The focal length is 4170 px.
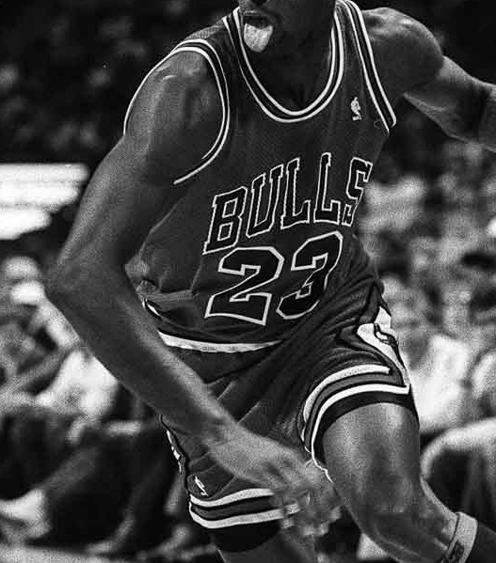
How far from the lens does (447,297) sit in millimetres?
18459

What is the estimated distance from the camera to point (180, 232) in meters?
8.38

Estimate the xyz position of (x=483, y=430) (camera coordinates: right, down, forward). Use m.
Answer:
(0.89, 0.56, 15.74)

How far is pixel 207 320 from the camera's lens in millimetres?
8577

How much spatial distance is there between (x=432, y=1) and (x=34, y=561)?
16940mm

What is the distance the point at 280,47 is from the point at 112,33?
109 ft

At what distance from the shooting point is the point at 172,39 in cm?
4020

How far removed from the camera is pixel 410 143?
103ft

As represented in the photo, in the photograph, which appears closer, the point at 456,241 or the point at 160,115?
the point at 160,115

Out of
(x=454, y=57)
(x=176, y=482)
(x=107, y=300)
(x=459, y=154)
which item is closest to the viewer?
(x=107, y=300)

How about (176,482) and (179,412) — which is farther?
(176,482)

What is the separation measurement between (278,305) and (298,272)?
0.09 m

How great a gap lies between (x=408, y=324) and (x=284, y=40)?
917 centimetres

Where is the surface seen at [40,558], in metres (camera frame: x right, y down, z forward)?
(-1.01, 1.35, 20.27)

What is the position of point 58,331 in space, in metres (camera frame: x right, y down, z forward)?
(-1.07, 0.28, 23.57)

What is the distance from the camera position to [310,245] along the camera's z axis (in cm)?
845

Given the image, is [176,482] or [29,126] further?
[29,126]

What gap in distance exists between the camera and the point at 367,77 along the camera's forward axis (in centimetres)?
863

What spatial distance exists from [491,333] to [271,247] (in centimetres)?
834

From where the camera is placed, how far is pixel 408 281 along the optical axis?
20.4m

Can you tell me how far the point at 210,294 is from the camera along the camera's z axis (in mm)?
8500

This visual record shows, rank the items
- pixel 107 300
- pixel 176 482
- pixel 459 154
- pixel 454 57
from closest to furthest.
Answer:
1. pixel 107 300
2. pixel 176 482
3. pixel 459 154
4. pixel 454 57

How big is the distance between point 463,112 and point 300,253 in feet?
3.31
